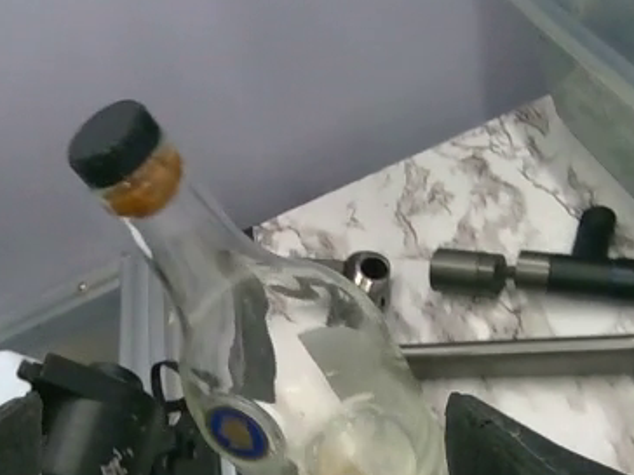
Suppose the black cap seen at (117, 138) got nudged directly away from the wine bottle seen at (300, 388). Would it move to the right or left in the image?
left

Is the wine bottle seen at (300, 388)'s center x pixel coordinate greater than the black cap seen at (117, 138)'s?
yes

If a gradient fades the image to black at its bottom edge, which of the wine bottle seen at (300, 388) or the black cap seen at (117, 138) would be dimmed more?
the wine bottle

